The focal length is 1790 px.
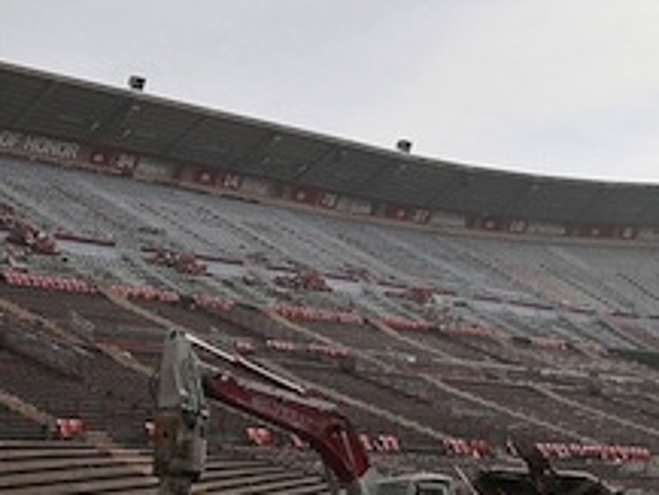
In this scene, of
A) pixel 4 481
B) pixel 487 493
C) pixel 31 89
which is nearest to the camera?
pixel 487 493

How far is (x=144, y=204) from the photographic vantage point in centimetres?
6625

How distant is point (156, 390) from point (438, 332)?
127 ft

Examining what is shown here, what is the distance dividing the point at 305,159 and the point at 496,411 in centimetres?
2293

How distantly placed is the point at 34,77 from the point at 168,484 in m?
40.9

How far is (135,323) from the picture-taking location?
51317mm

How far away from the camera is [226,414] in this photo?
43.6 metres

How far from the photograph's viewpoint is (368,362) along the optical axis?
55575 mm

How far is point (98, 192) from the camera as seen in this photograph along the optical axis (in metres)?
65.4

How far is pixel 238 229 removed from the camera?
2688 inches

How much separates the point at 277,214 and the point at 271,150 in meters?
2.62

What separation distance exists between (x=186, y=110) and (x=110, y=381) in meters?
26.4

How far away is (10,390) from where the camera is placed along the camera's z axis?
131 feet

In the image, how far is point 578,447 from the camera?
170 feet

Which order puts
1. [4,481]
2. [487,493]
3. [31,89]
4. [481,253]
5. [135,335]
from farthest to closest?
1. [481,253]
2. [31,89]
3. [135,335]
4. [4,481]
5. [487,493]

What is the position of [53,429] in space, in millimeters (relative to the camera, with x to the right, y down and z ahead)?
(-5684, 3747, 36701)

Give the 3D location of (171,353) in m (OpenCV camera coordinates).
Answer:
(-2.22, 1.49, 25.07)

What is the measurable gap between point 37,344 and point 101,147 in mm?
25051

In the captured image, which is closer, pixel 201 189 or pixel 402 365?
pixel 402 365

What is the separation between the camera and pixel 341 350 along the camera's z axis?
5532cm

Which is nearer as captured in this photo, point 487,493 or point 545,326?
point 487,493

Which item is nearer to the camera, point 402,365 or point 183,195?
point 402,365

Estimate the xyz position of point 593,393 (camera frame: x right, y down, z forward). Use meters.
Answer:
(9.11, 5.03, 61.82)
